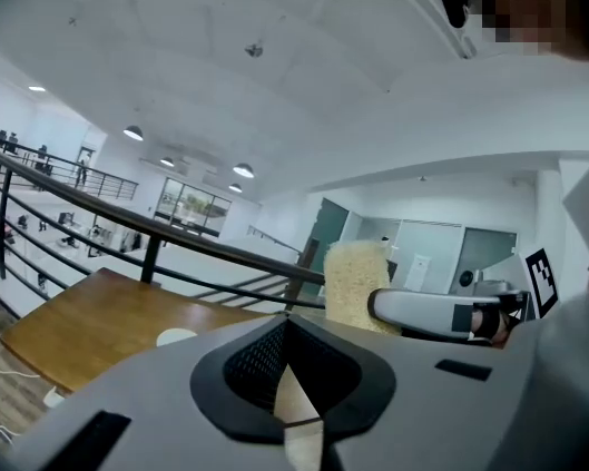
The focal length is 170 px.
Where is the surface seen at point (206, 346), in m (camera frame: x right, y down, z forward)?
(-0.038, 0.050, 0.062)

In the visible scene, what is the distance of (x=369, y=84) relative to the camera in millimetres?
1924

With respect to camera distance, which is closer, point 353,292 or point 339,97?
point 353,292

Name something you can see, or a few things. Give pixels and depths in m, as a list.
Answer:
- sponge [356,282]: 0.130 m
- plate [177,335]: 0.455 m

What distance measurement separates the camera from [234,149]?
4.898m

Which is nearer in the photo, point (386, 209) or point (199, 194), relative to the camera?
point (386, 209)

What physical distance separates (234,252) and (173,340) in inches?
20.73

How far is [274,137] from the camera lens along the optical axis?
12.993 feet

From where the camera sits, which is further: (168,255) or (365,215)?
(365,215)

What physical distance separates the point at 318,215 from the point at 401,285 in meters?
2.354

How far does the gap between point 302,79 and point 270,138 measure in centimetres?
197.7

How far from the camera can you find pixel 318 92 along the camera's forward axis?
7.929 ft

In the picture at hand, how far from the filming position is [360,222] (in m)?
4.415

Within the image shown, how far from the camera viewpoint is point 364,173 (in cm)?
196.7

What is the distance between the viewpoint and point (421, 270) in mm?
2768

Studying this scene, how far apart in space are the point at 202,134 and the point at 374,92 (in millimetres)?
4783

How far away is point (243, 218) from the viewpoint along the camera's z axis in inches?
250.57

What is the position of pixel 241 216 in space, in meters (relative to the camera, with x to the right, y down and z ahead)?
(-2.086, -0.740, 6.370)
